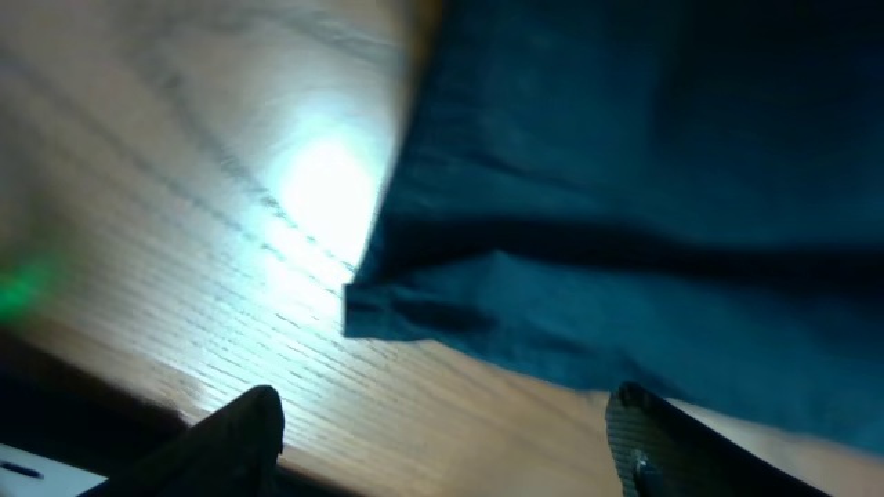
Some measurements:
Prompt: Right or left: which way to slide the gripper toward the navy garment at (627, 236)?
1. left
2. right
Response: 2. right

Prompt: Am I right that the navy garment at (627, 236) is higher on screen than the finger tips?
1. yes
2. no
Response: 1. yes

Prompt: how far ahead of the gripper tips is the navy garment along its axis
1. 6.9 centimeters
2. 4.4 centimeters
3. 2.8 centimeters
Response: 1. 6.9 centimeters

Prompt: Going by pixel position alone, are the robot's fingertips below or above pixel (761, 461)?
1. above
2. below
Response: 1. above

